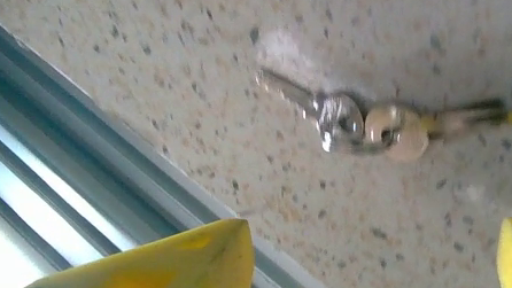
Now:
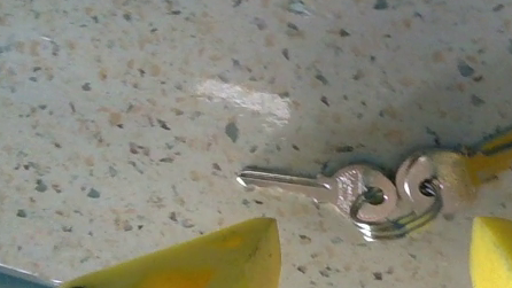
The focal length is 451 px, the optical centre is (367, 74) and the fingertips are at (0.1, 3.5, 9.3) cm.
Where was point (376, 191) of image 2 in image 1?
[348, 123]
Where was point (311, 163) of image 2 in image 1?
[303, 78]
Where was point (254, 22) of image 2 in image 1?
out of view
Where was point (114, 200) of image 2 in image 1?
[159, 59]
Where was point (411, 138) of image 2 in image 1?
[379, 82]
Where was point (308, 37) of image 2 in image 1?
out of view
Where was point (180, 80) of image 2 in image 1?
out of view
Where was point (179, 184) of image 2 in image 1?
[206, 62]
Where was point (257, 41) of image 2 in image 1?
out of view
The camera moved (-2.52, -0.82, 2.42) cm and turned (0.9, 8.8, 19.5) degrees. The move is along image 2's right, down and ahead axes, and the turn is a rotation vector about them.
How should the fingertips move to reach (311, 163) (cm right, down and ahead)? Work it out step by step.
Match in image 1: (303, 78)
Lens distortion: small
Without the rotation = (303, 78) rotated by (-0.9, -8.8, -19.5) degrees = (238, 119)
Shift in x = 238 - 311 = -73 px
Pixels from centre = 238 - 367 = -129 px
Depth = (focal length · move right - pixels from centre · move ahead) / shift = (451 · (-2.52) - (-129) · 2.42) / (-73) = (-1136.52 - (-312.18)) / (-73) = -824.34 / (-73) = 11.3 cm
Right of the camera = (x - centre x) · depth / focal length = (311 - 367) · 11.3 / 451 = -1.4 cm
Down from the camera = (y - centre y) · depth / focal length = (163 - 74) · 11.3 / 451 = 2.2 cm
Offset = (right, down, depth) - fingertips = (-1.4, 2.2, 11.3) - (0.1, 3.5, 9.3) = (-1.5, -1.3, 2.0) cm
Between the fingers? no
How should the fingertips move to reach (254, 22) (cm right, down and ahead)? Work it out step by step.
Match in image 1: out of view, so can't triangulate
Depth ≈ 10.3 cm
Right of the camera = (x - centre x) · depth / focal length = (254 - 367) · 10.3 / 451 = -2.6 cm
Down from the camera = (y - centre y) · depth / focal length = (22 - 74) · 10.3 / 451 = -1.2 cm
Offset = (right, down, depth) - fingertips = (-2.6, -1.2, 10.3) - (0.1, 3.5, 9.3) = (-2.7, -4.7, 1.0) cm
Between the fingers? no
